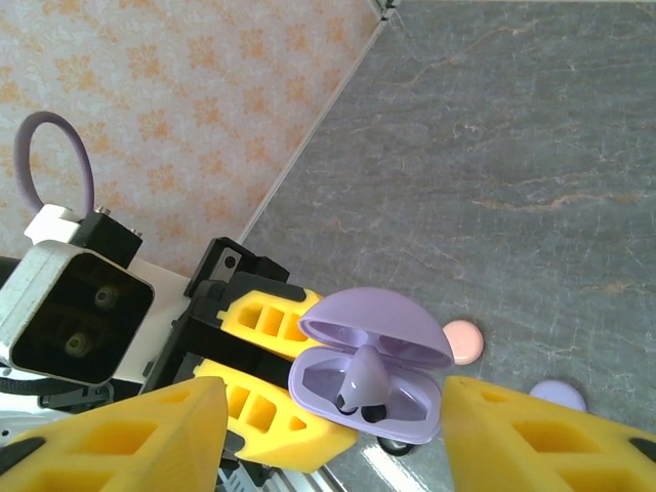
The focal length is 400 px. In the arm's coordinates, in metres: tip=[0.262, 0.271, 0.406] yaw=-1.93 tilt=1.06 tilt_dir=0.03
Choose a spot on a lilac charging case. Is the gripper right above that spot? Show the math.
Lilac charging case: at (359, 317)
Where the gripper would land: (418, 409)
Error right in the picture ~ -0.005 m
Error up in the picture ~ 0.025 m
Picture right, in the arm's axes = (cos(yaw), sin(yaw)) = (cos(-1.93), sin(-1.93)) = (-0.352, -0.936)
Picture up, in the arm's axes = (-sin(yaw), cos(yaw)) = (0.936, -0.352)
Move = error right * picture right + error up * picture up = -0.005 * (-0.352, -0.936) + 0.025 * (0.936, -0.352) = (0.025, -0.004) m
New position = tip + move = (0.262, 0.271) + (0.025, -0.004) = (0.287, 0.267) m
Length of the move = sqrt(0.025**2 + (-0.004)**2) = 0.025 m
Lined up (within 0.02 m)? 0.025 >= 0.02, so no
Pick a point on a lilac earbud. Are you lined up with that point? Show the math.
Lilac earbud: at (365, 386)
Where the gripper would land: (418, 409)
Error right in the picture ~ -0.011 m
Error up in the picture ~ 0.006 m
Picture right, in the arm's axes = (cos(yaw), sin(yaw)) = (cos(-1.93), sin(-1.93)) = (-0.352, -0.936)
Picture up, in the arm's axes = (-sin(yaw), cos(yaw)) = (0.936, -0.352)
Move = error right * picture right + error up * picture up = -0.011 * (-0.352, -0.936) + 0.006 * (0.936, -0.352) = (0.009, 0.008) m
New position = tip + move = (0.262, 0.271) + (0.009, 0.008) = (0.271, 0.279) m
Length of the move = sqrt(0.009**2 + 0.008**2) = 0.012 m
Lined up (within 0.02 m)? 0.012 < 0.02, so yes
